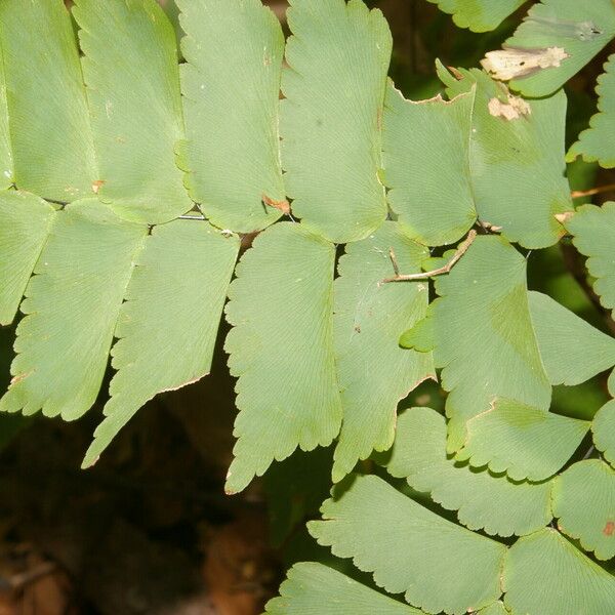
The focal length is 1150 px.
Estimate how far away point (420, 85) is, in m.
0.23
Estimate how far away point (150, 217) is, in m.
0.18
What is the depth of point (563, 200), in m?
0.19
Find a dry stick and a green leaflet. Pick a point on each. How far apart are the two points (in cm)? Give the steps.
Dry stick: at (434, 272), depth ≈ 18.1 cm
Green leaflet: at (282, 350), depth ≈ 17.9 cm
Difference in the image plane ≈ 2.7 cm
Depth difference = 18.1 − 17.9 = 0.2 cm
Total distance = √(difference in the image plane² + depth difference²) = √(2.7² + 0.2²) = 2.7 cm
